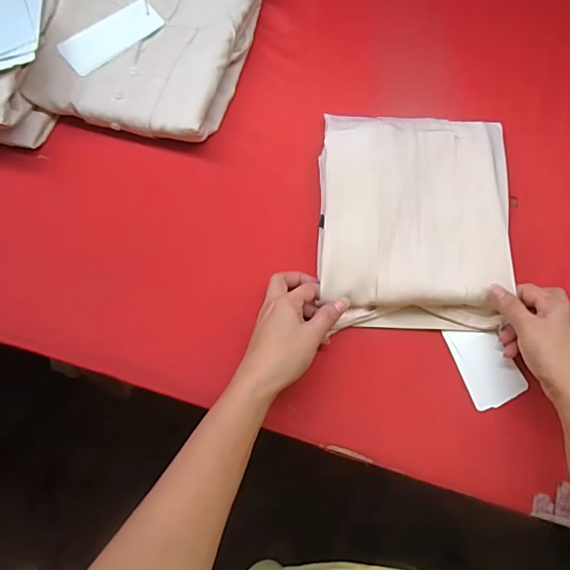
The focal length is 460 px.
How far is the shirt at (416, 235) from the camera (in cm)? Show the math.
Edges: (416, 119), (416, 329)
Actual size: about 22.4 cm
Apparent size = 329 - 119 = 210 px
Depth = focal length * actual size / apparent size = 460 * 22.4 / 210 = 49.1 cm
